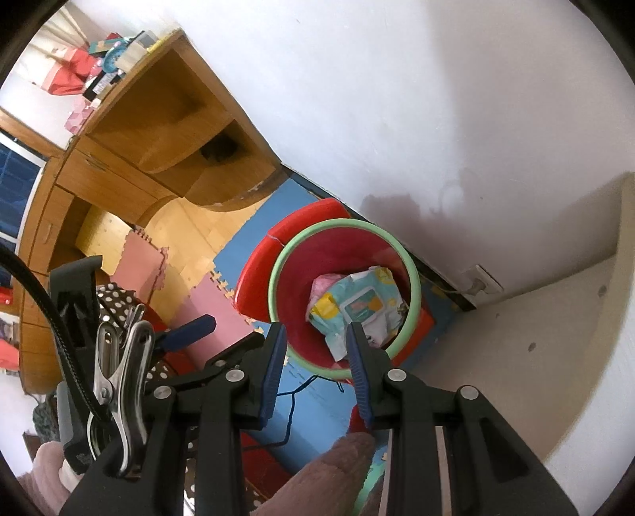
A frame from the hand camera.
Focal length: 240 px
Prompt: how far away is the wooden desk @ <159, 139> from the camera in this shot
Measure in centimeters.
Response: 76.7

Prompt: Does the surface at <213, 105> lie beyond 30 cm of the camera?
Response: yes

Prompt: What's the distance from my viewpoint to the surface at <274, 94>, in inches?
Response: 16.0

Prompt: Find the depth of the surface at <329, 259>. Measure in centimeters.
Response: 45.8

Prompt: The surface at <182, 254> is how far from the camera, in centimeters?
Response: 112.9

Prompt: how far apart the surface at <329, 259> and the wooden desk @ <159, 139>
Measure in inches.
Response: 35.4

